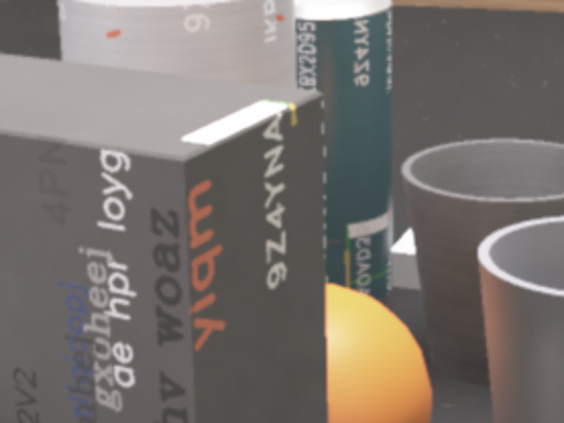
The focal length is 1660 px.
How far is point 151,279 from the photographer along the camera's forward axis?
0.358 meters

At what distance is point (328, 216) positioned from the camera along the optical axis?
0.693 meters

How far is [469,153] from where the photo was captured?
67.4cm

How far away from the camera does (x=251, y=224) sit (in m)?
0.372

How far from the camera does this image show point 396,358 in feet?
1.699
